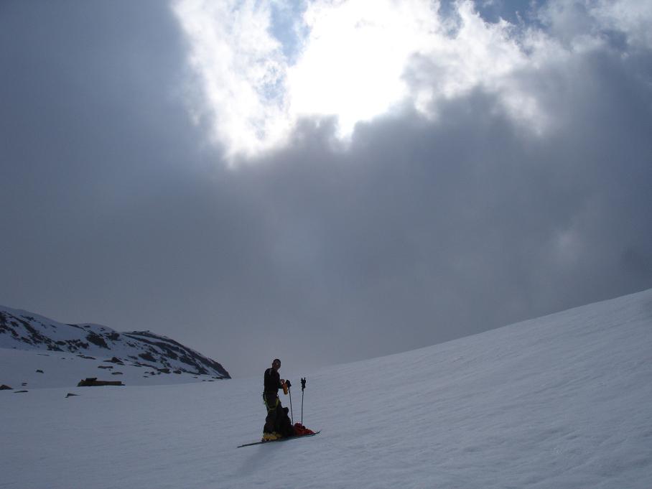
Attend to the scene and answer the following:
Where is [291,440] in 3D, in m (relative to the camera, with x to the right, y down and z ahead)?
(-0.79, 4.44, 10.27)

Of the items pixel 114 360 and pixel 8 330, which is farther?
pixel 8 330

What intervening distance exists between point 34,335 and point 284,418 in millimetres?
81628

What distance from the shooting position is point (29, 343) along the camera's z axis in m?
69.5

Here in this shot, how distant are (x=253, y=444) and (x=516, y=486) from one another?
663 centimetres

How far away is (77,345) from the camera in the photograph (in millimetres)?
79000

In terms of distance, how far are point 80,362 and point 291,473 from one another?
42.7m

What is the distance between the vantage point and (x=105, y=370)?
41.0 metres

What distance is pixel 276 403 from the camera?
10648 mm

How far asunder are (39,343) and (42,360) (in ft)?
125

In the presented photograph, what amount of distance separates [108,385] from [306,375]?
47.2 ft

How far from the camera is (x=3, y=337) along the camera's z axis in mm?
65375

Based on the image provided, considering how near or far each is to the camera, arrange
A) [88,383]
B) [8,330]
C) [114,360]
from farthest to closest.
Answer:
[8,330]
[114,360]
[88,383]

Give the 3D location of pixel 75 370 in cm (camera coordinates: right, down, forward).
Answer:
(-2160, 1088, 3903)

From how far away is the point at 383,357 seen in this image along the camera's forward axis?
1041 inches

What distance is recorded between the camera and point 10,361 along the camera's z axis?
3741 cm

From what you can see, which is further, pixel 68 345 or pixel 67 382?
pixel 68 345

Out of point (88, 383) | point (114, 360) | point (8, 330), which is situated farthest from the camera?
point (8, 330)

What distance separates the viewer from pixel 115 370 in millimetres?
41656

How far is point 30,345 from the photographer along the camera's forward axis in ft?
224

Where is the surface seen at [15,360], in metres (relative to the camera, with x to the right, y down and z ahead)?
(-26.07, 9.70, 38.06)

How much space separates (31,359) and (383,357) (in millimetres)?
31752
